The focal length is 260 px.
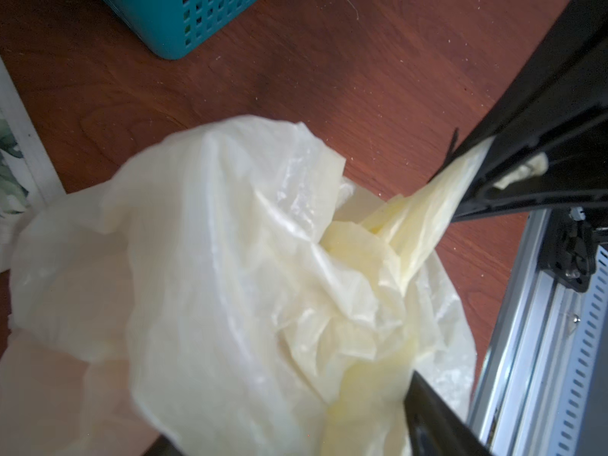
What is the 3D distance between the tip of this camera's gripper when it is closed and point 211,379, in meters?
0.047

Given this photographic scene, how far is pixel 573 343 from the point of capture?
0.272 metres

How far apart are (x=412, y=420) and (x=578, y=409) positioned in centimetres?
35.2

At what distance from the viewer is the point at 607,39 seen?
61 mm

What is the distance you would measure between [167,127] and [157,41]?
2.20 inches

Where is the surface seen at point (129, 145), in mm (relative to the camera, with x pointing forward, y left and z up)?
(210, 135, 60)

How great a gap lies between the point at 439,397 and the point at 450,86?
0.320 m

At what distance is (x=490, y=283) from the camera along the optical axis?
263 millimetres

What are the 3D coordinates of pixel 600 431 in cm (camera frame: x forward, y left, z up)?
(26.3, -33.6, -21.4)

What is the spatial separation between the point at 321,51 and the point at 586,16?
0.229 metres

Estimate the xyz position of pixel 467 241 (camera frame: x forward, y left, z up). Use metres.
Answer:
(0.265, -0.175, -0.014)

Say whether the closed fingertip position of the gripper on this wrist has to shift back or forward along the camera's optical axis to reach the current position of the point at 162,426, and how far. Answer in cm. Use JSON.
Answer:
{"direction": "back", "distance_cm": 3.8}

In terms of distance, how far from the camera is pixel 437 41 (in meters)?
0.294

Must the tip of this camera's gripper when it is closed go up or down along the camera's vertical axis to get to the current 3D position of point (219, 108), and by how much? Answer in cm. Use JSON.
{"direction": "up", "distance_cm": 15.0}

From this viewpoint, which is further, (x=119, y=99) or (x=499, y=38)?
(x=499, y=38)

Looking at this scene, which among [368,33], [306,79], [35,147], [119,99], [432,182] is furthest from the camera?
[368,33]

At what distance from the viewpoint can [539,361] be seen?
0.261 m

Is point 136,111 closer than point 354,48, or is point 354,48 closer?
point 136,111

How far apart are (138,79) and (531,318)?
437 millimetres

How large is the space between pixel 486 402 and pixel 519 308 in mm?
99

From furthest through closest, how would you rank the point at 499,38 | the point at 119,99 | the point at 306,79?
the point at 499,38, the point at 306,79, the point at 119,99

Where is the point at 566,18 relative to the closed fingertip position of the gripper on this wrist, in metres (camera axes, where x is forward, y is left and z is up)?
(-0.022, -0.070, 0.109)

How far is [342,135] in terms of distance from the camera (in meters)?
0.251

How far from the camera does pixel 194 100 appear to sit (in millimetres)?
225

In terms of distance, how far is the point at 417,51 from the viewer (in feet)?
0.936

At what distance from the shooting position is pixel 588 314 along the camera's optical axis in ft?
0.930
